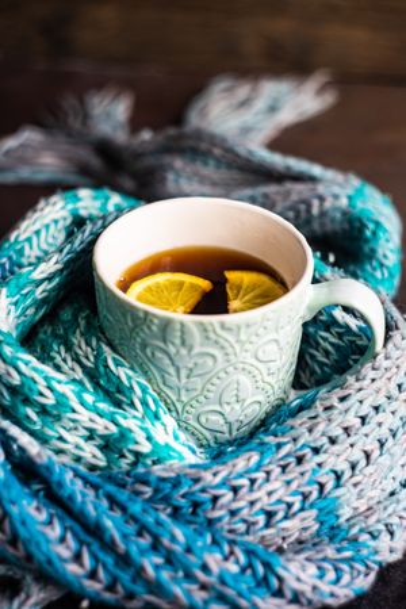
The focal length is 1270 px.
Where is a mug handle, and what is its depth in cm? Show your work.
Position in the image: (352, 301)
Opposite edges: (317, 283), (383, 330)
Apparent span = sqrt((383 - 317)**2 + (330 - 283)**2) = 81 px
Physical span ~ 3.3 cm
Distance = focal length * physical span / apparent span = 1270 * 3.3 / 81 = 51.7 cm
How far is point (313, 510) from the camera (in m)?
0.496
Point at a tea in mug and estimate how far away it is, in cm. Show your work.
Position in the image: (202, 280)
Opposite edges: (118, 279), (286, 283)
Apparent span = sqrt((286 - 118)**2 + (283 - 279)**2) = 168 px
Physical span ~ 7.2 cm
Distance = focal length * physical span / apparent span = 1270 * 7.2 / 168 = 54.4 cm
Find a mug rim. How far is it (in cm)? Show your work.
Position in the image: (209, 316)
Opposite edges: (92, 261), (311, 264)
Apparent span = sqrt((311 - 92)**2 + (264 - 261)**2) = 219 px
Physical span ~ 8.8 cm
Distance = focal length * physical span / apparent span = 1270 * 8.8 / 219 = 51.0 cm
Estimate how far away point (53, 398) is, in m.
0.502
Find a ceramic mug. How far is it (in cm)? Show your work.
Position in the image: (218, 344)
Opposite edges: (102, 236), (378, 349)
Apparent span = sqrt((378 - 102)**2 + (349 - 236)**2) = 298 px
Physical span ~ 12.1 cm
Distance = focal length * physical span / apparent span = 1270 * 12.1 / 298 = 51.6 cm
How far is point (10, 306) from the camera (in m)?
0.542
